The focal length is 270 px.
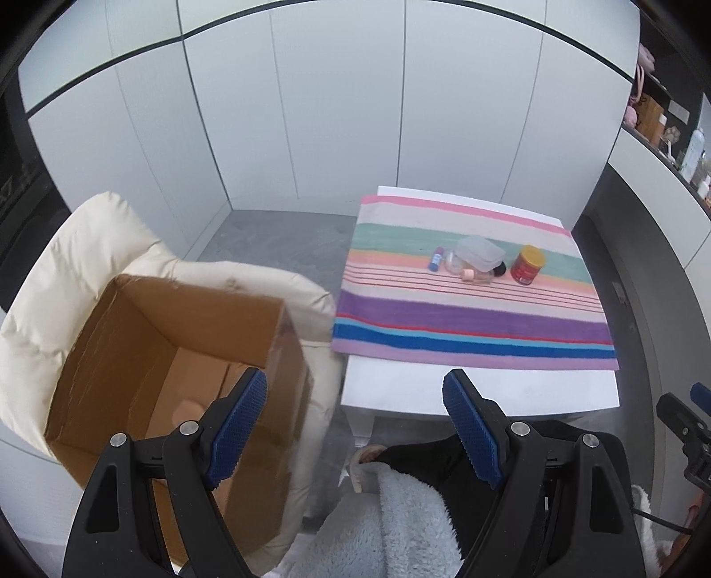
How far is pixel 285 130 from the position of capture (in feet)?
3.07

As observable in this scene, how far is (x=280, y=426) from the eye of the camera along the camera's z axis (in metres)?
0.26

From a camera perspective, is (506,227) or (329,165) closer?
(506,227)

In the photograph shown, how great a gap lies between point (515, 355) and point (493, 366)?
0.163ft

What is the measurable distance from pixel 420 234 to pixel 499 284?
0.19m

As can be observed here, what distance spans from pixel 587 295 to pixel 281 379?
2.085 ft

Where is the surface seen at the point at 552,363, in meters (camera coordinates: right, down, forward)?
(0.341, 0.107, 0.371)

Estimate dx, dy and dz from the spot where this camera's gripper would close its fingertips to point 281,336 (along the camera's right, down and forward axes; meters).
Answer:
(-0.065, -0.003, 0.109)

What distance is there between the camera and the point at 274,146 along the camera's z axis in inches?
39.58

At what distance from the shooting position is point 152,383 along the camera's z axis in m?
0.37

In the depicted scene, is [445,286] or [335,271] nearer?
[445,286]

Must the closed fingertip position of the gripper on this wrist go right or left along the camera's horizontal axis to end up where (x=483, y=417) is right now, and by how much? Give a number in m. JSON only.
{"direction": "right", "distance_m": 0.043}

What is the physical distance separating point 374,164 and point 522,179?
0.62m

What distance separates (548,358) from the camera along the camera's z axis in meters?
0.38

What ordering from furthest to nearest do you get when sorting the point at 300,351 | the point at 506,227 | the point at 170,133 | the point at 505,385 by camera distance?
1. the point at 170,133
2. the point at 506,227
3. the point at 505,385
4. the point at 300,351

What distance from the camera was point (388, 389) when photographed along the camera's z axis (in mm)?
369

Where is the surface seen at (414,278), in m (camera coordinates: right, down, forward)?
(0.109, -0.042, 0.479)

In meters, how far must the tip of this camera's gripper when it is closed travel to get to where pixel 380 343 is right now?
0.28

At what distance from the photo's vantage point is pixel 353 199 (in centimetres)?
117.7

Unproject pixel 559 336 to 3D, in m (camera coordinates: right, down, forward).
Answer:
(0.379, 0.065, 0.398)

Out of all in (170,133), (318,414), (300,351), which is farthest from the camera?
(170,133)

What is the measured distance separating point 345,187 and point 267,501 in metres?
1.16

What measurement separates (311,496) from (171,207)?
1177mm

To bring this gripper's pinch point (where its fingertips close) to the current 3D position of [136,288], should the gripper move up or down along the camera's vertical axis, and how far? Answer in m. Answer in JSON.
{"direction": "up", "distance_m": 0.053}

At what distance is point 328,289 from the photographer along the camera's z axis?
1022 mm

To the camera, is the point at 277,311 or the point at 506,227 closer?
the point at 277,311

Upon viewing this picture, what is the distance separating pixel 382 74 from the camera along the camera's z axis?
2.262 feet
